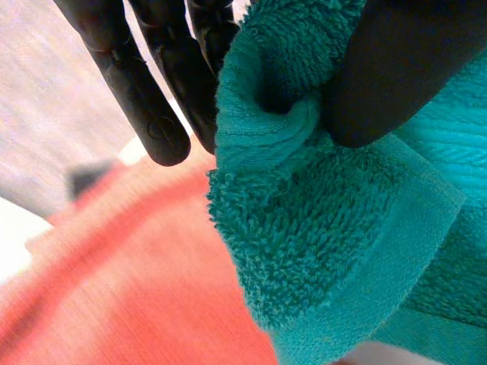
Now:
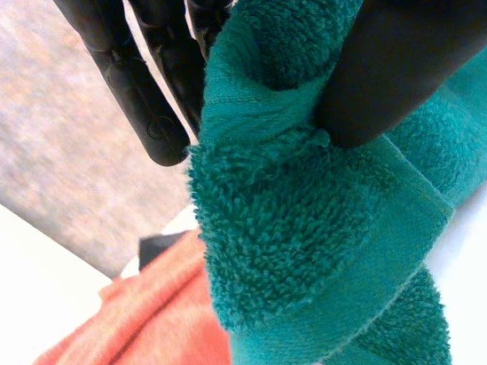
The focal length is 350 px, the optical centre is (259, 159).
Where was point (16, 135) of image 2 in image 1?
out of view
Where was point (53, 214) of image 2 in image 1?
out of view
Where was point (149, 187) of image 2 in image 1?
[91, 111]
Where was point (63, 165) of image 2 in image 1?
out of view
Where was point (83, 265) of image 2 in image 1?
[14, 209]
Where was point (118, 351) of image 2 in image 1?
out of view
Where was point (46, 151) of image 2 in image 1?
out of view
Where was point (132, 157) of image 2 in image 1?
[63, 70]
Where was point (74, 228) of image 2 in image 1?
out of view
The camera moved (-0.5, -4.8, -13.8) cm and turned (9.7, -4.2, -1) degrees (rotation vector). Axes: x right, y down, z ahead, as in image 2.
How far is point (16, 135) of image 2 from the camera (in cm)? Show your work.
Match in image 1: out of view, so can't triangulate
Depth ≈ 65.1 cm
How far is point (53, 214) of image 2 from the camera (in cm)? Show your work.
Match in image 1: out of view, so can't triangulate
Depth ≈ 71.3 cm
